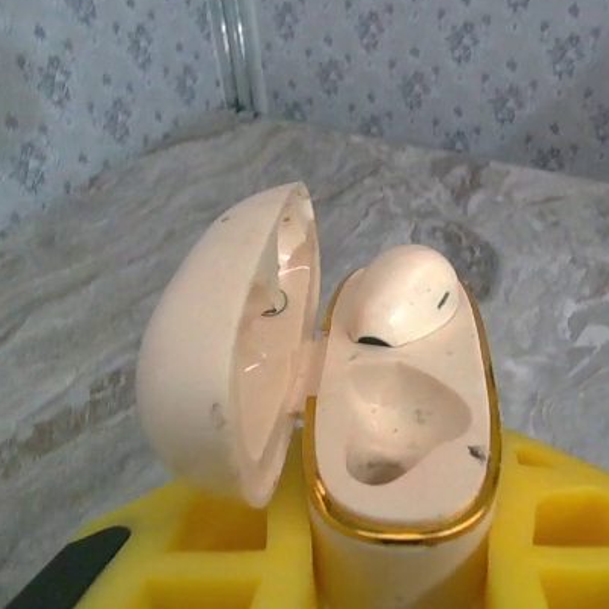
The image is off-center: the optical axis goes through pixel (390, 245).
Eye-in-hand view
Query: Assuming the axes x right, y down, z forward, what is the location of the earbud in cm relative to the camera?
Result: (0.2, 0.7, 8.1)
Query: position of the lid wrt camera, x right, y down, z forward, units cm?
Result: (-1.5, 1.0, 5.6)
